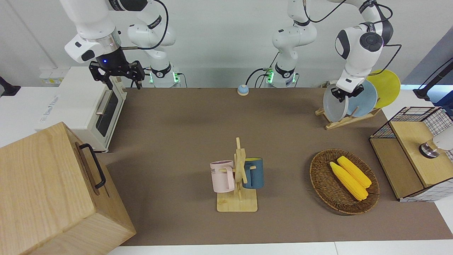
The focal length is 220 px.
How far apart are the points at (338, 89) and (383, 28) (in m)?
0.260
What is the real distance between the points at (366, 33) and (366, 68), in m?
0.113
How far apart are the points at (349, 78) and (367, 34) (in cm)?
16.1
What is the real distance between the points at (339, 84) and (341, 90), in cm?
11.2
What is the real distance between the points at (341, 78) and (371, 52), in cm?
14.4
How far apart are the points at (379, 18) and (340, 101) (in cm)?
35.4
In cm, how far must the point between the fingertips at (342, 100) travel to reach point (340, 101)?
1.7
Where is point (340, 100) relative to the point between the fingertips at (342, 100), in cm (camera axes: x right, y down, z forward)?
-1.4, -0.1, -1.7
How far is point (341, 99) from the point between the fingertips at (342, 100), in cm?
2.8
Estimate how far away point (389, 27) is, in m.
0.748
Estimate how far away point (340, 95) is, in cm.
97.3
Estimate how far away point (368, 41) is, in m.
0.700
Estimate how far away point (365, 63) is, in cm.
73.5
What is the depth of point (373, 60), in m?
0.725
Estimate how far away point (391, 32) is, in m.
0.757
